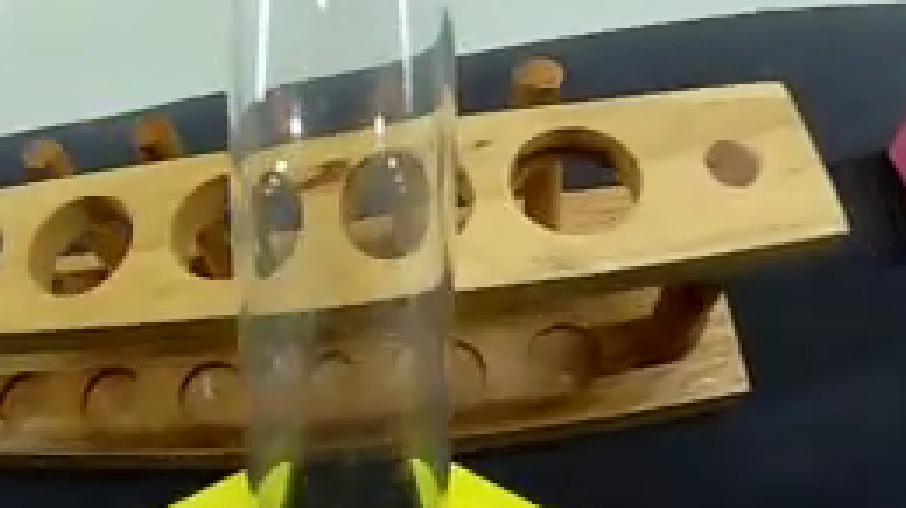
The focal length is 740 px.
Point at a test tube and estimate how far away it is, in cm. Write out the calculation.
Position in the image: (344, 117)
Endpoints: (243, 306), (449, 306)
Size in the image = 449 - 243 = 206 px
Actual size ≈ 2.6 cm
Depth = focal length × actual size / size in the image = 740 × 2.6 / 206 = 9.3 cm
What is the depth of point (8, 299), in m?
0.125
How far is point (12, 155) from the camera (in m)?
0.266
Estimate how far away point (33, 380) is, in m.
0.195
